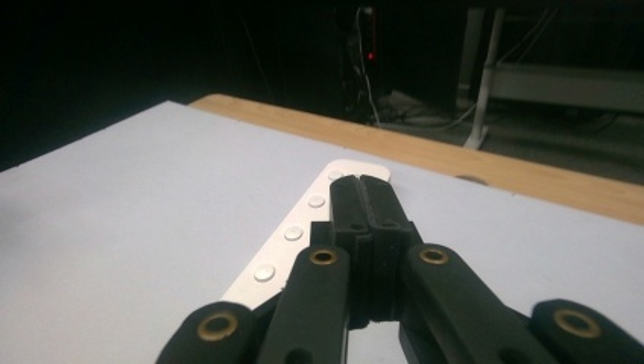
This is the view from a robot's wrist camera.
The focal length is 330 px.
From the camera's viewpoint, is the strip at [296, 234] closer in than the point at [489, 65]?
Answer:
Yes.
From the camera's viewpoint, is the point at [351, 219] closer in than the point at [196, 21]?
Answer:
Yes.
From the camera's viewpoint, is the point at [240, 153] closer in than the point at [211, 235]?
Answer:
No.
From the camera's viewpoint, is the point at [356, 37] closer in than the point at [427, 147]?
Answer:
No.
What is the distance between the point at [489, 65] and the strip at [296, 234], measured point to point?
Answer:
1587 mm.
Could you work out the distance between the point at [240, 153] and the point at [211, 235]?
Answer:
158 mm.
